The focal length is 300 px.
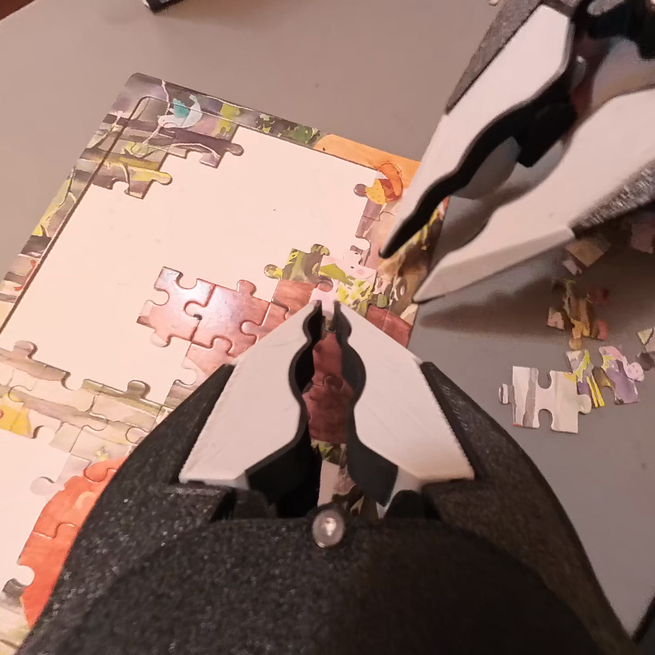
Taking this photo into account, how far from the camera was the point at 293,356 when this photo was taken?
0.321ft

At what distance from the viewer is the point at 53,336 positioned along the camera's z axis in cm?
15.9

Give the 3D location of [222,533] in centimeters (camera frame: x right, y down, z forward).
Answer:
(-1.7, 3.5, 5.0)

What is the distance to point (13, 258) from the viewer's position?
0.168 meters

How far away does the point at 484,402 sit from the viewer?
0.157 m

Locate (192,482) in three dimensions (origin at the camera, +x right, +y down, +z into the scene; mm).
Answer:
(-28, 32, 63)

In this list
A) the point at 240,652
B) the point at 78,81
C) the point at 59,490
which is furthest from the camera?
the point at 78,81

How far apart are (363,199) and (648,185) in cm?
12.5

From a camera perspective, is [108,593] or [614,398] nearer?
[108,593]

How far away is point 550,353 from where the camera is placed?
16.4cm

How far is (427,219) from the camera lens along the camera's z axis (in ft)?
0.481

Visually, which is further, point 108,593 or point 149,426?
point 149,426

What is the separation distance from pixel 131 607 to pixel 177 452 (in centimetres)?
2.9

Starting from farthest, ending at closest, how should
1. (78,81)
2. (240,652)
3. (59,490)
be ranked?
(78,81)
(59,490)
(240,652)

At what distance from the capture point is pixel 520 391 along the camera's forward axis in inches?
6.22

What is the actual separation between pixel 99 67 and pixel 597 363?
1.156ft

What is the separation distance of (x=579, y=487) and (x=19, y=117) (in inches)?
14.96

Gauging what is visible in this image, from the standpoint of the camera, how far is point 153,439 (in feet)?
0.235

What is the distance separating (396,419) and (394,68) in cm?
24.2

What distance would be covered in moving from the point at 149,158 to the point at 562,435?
281 mm

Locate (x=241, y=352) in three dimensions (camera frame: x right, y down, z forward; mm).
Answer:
(-45, 13, 160)

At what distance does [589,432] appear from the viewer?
0.155 metres

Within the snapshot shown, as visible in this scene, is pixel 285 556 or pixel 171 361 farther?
pixel 171 361
